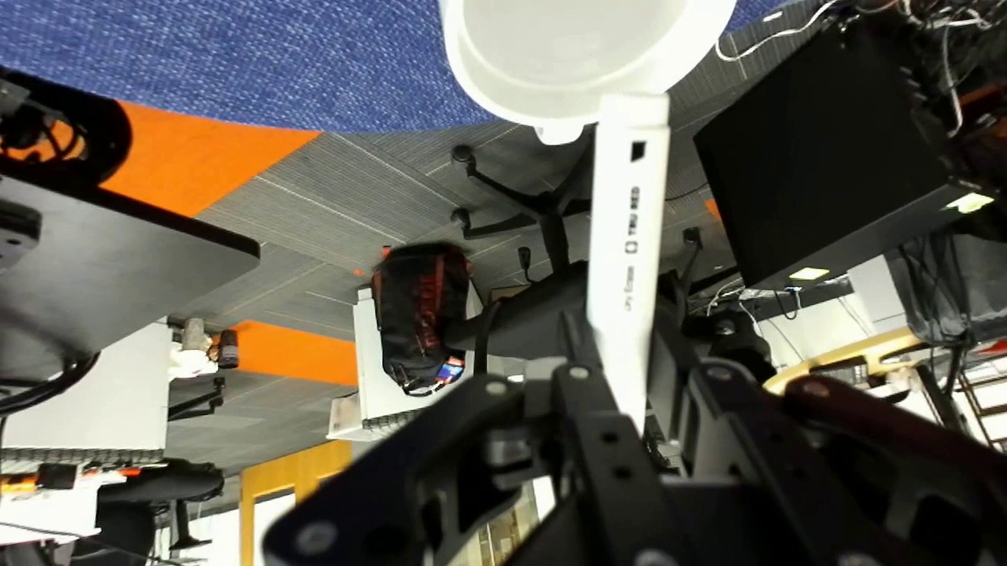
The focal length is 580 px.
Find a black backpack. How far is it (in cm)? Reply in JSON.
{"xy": [421, 273], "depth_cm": 217.1}
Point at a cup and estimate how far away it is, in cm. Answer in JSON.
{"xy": [544, 53], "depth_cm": 19.8}
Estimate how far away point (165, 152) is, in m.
1.48
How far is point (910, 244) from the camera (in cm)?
144.7
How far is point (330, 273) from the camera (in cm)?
232.6
